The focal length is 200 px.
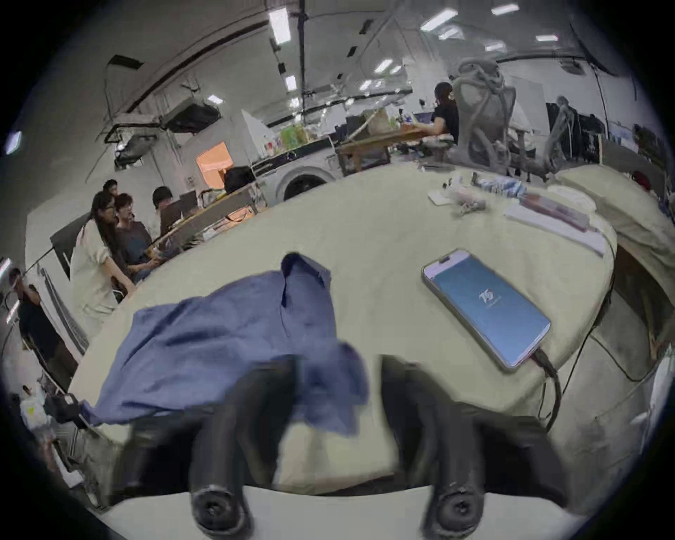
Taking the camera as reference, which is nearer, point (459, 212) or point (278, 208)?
point (459, 212)

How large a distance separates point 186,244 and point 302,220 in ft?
4.944

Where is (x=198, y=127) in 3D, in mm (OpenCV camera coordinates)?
(-4007, -4127, 3860)

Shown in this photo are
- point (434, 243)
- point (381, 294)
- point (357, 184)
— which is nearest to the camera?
point (381, 294)

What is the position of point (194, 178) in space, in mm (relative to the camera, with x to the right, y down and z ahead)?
(-4456, -2882, 4784)

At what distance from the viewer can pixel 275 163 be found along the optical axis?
1.200m

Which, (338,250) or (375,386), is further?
(338,250)

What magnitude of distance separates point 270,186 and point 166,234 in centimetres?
83.1

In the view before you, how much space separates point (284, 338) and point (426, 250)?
0.722 feet

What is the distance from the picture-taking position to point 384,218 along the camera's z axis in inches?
15.50

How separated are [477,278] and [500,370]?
106 mm

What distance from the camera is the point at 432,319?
17.9cm

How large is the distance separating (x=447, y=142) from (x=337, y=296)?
1.480m

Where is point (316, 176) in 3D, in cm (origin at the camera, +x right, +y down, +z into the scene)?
(-14.9, -65.9, 130.1)

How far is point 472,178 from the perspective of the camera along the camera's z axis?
456 millimetres

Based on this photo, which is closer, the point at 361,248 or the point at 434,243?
the point at 434,243

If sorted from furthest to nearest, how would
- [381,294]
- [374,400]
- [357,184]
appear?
[357,184], [381,294], [374,400]

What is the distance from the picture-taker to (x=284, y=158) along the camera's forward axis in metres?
1.191

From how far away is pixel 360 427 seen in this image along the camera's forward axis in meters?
0.118

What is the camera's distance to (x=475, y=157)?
0.907m

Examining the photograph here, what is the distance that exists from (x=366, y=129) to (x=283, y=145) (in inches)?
23.41

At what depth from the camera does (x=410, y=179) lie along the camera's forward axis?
61.7 cm

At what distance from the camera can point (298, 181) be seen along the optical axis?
4.291 ft
